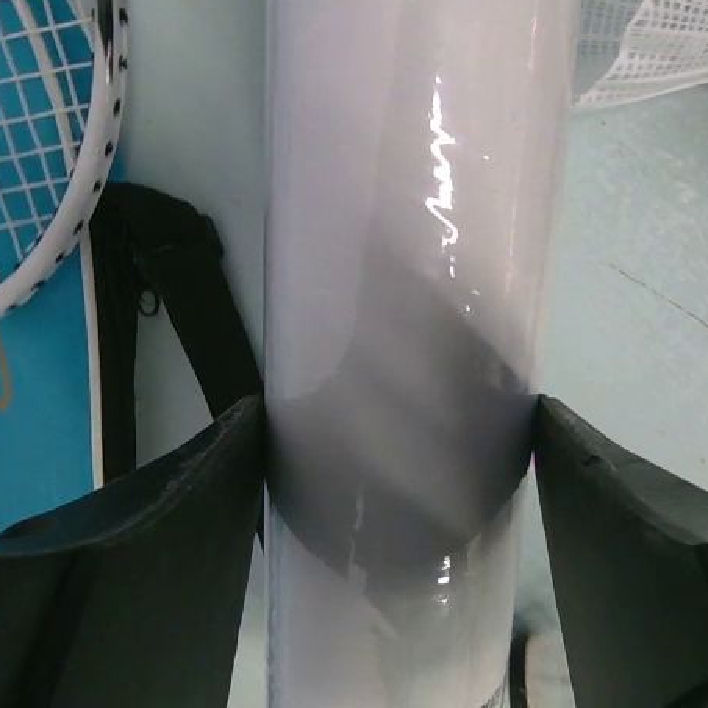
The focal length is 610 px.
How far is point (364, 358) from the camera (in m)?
0.117
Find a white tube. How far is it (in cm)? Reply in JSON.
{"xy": [422, 67], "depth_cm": 10.8}
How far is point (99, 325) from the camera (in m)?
0.176
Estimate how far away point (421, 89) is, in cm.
10.9
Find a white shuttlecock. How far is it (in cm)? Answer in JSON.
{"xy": [668, 24], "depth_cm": 12.6}
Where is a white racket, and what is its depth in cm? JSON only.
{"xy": [16, 39], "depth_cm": 15.6}
